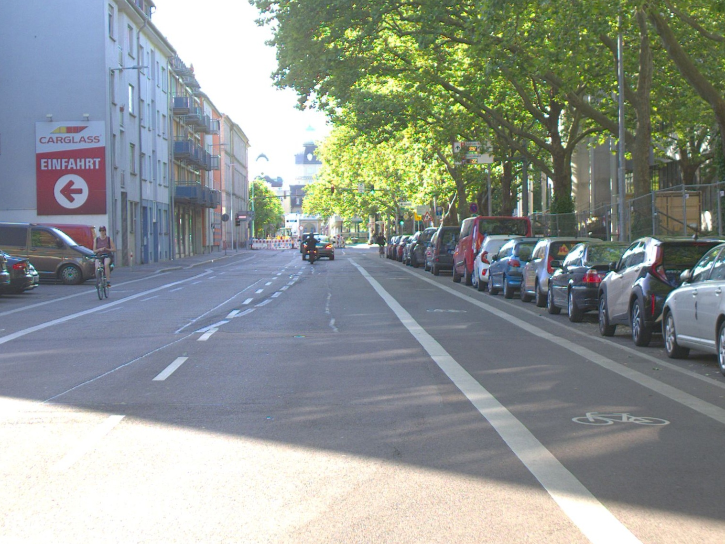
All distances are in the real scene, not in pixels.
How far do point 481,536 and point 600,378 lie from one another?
9.18 metres

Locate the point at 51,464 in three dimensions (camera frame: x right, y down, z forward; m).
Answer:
(-2.08, 1.28, 10.92)

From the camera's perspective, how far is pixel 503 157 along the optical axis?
75701 millimetres

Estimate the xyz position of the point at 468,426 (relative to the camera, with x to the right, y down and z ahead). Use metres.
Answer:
(0.85, 1.24, 13.25)

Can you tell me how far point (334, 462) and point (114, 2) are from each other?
6189 centimetres

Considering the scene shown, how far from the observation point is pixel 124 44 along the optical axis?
237ft

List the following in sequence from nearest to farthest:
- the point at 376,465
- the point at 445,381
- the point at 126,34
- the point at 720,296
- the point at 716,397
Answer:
1. the point at 376,465
2. the point at 716,397
3. the point at 445,381
4. the point at 720,296
5. the point at 126,34

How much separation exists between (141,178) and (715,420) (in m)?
65.7

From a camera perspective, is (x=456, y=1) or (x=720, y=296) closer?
(x=720, y=296)

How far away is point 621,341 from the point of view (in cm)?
2318

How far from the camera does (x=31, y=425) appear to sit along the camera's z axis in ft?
43.3

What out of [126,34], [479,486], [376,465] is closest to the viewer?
[479,486]

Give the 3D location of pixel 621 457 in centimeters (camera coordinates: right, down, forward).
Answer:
(182, 129, 1152)

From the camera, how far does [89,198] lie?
70890mm

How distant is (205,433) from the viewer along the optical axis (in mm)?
12705

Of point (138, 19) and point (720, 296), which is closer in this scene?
point (720, 296)

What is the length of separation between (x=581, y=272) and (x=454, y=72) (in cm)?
2589

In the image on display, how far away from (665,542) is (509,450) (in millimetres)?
3322

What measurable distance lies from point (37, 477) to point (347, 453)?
7.41 ft

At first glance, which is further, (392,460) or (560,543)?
(392,460)

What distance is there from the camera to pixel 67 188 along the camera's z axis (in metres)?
70.9

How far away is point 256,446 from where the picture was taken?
11879 millimetres

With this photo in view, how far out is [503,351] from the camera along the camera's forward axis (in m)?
21.2
